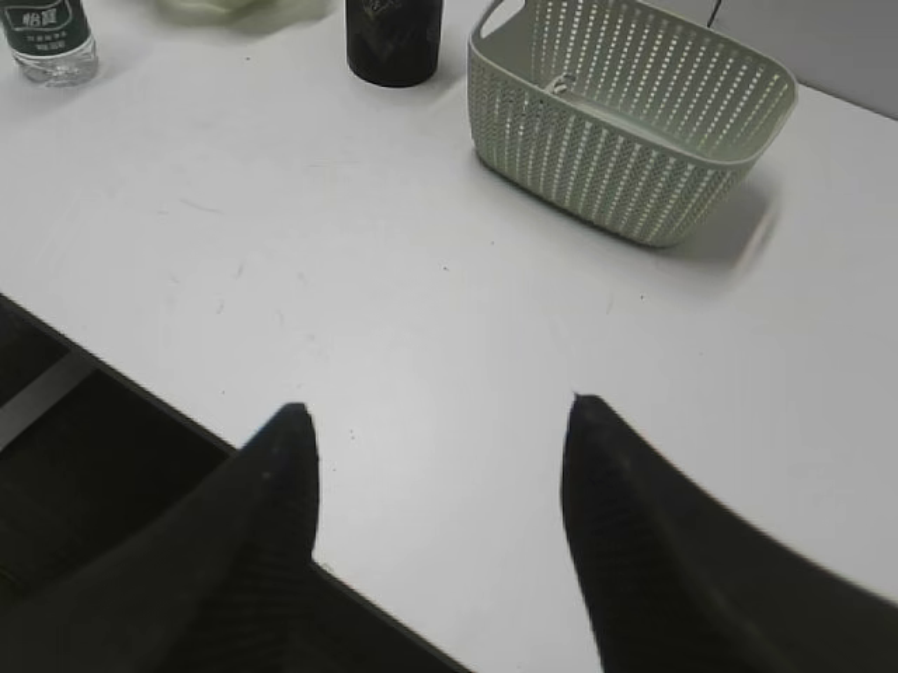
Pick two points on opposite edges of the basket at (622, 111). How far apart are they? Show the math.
Real span ≈ 19.5 cm
Edge pixels: (472, 36), (746, 173)
Span in pixels = √((746 - 472)² + (173 - 36)²) = 306 px
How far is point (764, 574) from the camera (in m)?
0.07
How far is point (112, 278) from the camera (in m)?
0.41
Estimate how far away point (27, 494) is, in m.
1.04
